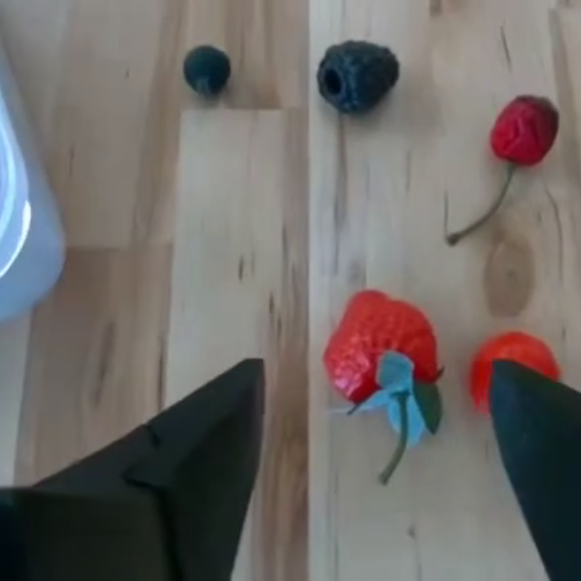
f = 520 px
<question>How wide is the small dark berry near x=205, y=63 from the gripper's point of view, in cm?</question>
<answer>1.5 cm</answer>
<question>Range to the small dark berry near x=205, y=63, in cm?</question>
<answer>17.2 cm</answer>
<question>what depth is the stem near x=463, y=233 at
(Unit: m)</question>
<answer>0.174 m</answer>
